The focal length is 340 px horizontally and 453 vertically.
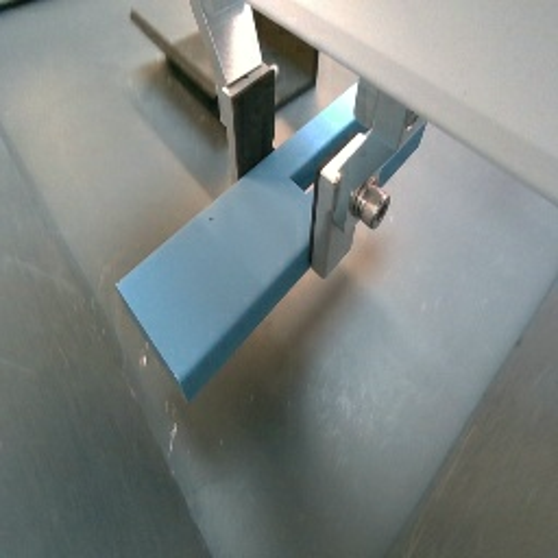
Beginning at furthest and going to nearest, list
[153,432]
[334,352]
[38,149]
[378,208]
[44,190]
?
[38,149] > [44,190] > [334,352] > [153,432] > [378,208]

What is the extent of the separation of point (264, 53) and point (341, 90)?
75mm

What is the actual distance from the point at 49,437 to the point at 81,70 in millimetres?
278

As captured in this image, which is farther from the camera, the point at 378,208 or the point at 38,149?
the point at 38,149

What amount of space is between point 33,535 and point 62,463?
0.065ft

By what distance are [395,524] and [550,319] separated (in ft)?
0.375

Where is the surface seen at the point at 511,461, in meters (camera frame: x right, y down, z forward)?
(0.091, 0.052, 0.129)

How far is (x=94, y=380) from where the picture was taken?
5.82 inches

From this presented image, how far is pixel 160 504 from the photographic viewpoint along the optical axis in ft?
0.419

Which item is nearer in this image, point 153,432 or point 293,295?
point 153,432

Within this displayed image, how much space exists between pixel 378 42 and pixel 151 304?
96mm

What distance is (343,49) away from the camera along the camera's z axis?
0.077m

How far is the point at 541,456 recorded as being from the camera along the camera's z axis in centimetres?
12.4

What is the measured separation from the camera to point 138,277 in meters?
0.129

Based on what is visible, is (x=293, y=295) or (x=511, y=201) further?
(x=511, y=201)

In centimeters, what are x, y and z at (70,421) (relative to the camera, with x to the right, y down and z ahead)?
(-7.7, 4.1, 12.9)

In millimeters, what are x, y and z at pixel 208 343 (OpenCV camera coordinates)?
(-23, 17, 120)

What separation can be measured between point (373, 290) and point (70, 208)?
0.656 feet

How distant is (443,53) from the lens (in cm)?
6.1

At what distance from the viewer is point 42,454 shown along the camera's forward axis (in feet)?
0.377

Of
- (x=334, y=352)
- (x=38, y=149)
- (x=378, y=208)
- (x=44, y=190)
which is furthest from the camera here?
(x=38, y=149)

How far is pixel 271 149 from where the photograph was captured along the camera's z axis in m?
0.163

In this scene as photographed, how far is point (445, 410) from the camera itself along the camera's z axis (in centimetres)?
16.4
